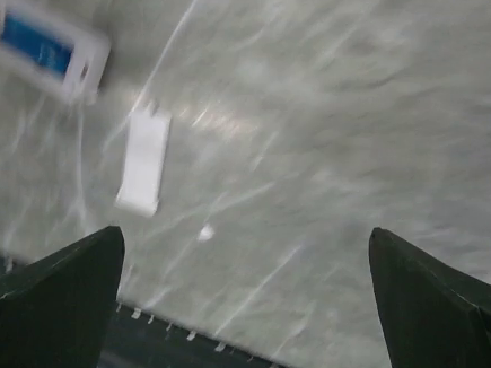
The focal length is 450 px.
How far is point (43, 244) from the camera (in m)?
0.308
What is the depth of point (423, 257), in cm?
11.1
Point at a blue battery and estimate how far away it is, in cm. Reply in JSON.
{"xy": [29, 40], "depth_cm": 24.0}
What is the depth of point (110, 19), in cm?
24.6
